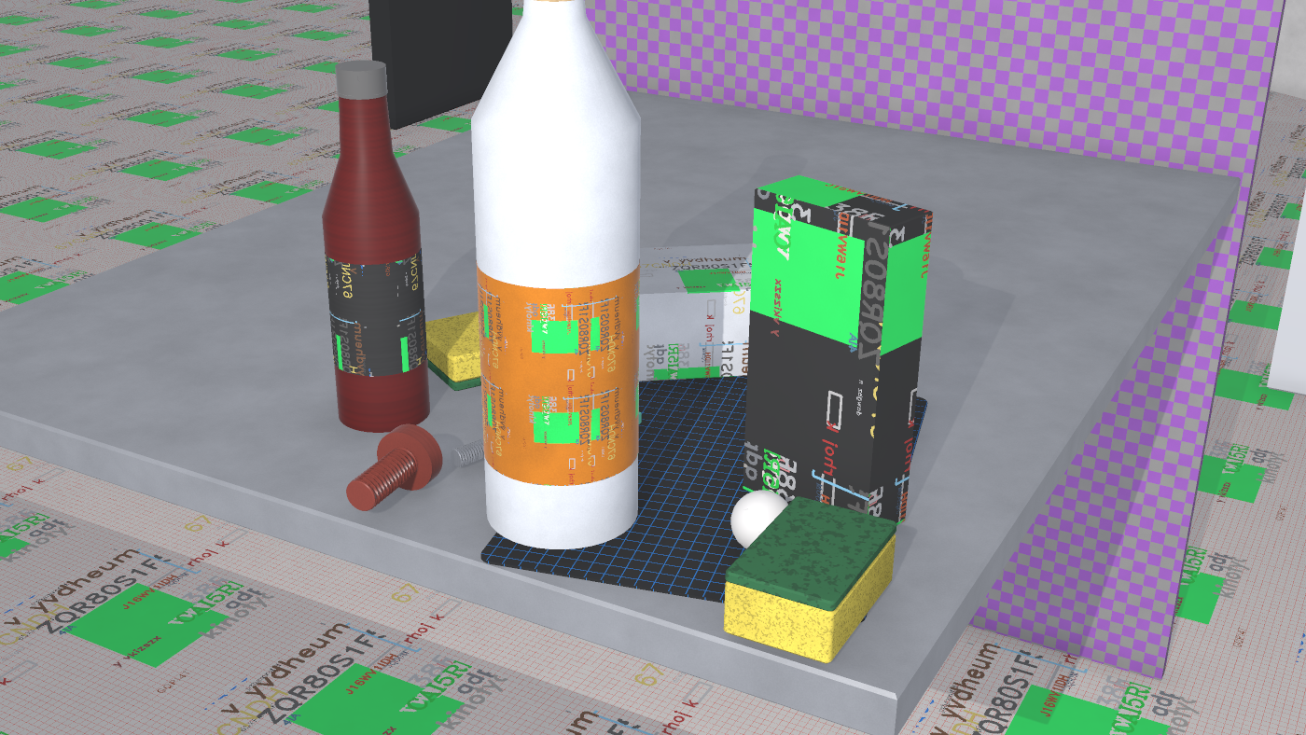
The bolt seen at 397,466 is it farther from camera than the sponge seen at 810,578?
Yes.
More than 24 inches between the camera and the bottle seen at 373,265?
Yes.
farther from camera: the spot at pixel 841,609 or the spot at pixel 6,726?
The spot at pixel 6,726 is farther.
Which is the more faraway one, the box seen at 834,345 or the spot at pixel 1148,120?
That would be the spot at pixel 1148,120.
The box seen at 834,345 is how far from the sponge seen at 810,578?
Best guess: 5.5 inches.
